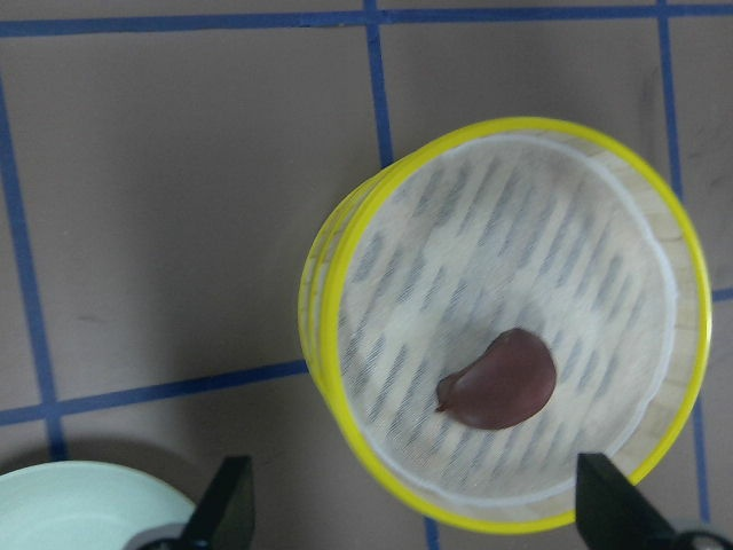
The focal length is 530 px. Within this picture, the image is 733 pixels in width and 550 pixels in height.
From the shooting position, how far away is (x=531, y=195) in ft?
1.06

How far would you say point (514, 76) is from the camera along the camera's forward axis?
0.39m

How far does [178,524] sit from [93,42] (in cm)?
32.5

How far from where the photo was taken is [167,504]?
1.165 ft

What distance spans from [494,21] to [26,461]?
44.8 cm

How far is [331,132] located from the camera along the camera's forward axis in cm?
37.3

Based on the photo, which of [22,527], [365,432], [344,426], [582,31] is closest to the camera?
[344,426]

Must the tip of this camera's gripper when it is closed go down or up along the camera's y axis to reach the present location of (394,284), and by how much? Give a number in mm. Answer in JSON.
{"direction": "up", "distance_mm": 52}

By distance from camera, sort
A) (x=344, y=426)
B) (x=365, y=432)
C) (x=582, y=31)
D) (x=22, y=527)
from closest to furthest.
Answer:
(x=344, y=426), (x=365, y=432), (x=22, y=527), (x=582, y=31)

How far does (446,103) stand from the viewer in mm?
384

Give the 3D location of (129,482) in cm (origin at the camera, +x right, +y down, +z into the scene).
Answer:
(-15.9, 13.8, 34.9)

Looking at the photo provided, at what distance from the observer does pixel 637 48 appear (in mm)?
405

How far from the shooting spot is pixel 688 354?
320mm

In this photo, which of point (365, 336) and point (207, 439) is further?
point (207, 439)

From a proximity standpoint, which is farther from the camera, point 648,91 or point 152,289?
point 648,91

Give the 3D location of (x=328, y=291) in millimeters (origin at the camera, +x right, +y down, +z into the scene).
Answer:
(-22, 9, 264)

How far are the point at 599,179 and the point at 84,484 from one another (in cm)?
38.5

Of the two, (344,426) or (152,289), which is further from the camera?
(152,289)

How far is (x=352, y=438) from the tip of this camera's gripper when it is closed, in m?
0.11

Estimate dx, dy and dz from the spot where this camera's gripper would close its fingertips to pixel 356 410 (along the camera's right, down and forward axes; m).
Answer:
(-0.021, 0.024, 0.160)

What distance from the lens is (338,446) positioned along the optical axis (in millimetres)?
388

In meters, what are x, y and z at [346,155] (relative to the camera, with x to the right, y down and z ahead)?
(-0.018, -0.084, 0.375)

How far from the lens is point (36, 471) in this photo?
332 millimetres

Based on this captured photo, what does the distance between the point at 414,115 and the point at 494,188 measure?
0.327 feet

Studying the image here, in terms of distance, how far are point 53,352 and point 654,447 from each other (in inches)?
15.09

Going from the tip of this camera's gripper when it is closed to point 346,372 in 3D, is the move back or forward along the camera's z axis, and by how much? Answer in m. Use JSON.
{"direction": "forward", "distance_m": 0.159}

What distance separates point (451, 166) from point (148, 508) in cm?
29.7
